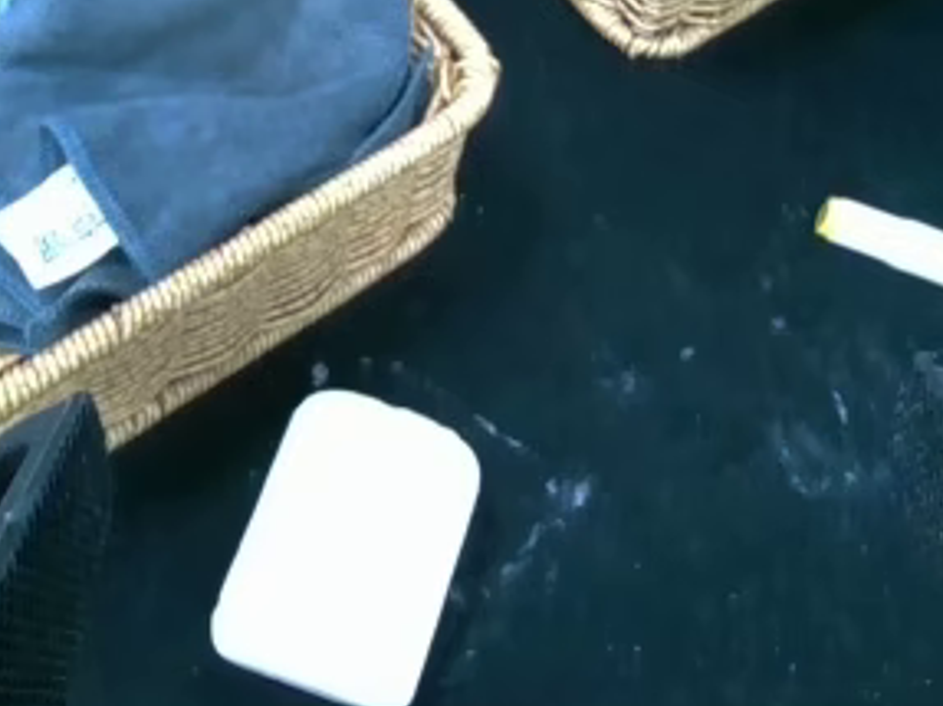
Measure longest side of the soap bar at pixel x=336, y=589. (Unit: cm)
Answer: 8.4 cm
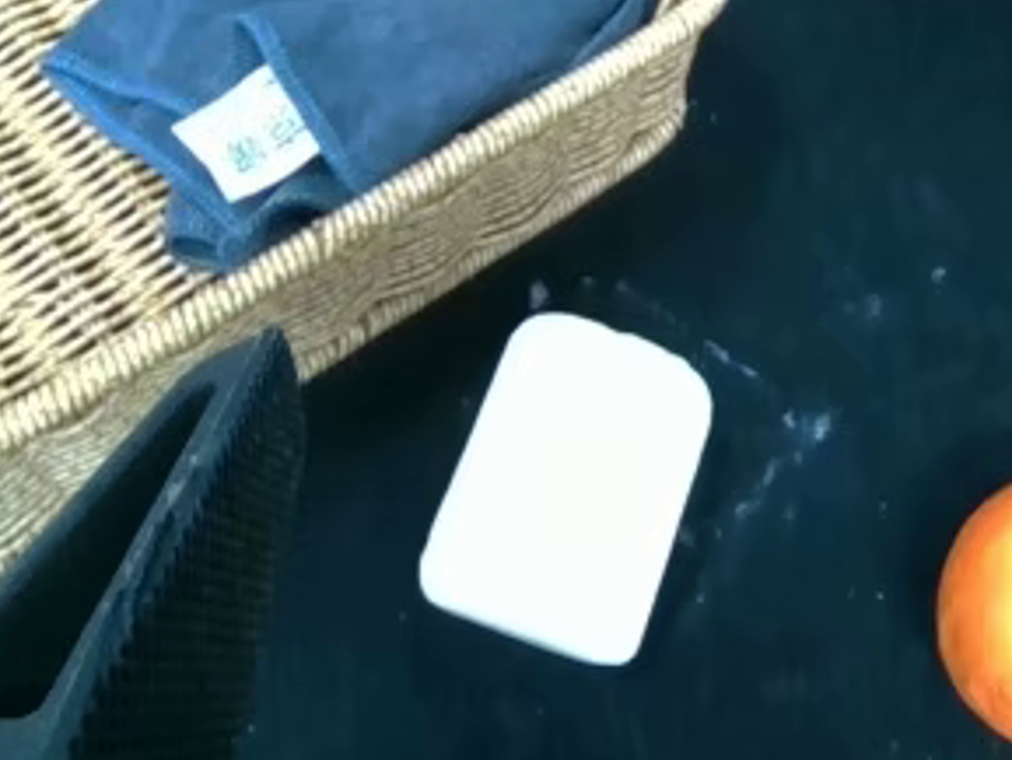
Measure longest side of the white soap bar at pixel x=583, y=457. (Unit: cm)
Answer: 8.3 cm
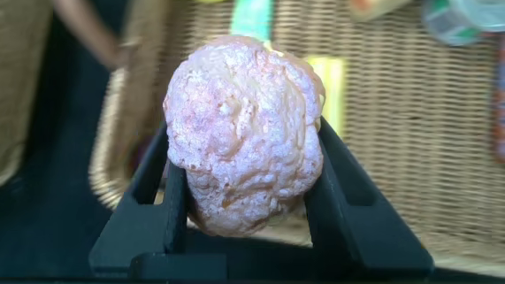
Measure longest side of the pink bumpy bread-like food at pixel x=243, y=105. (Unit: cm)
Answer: 6.4 cm
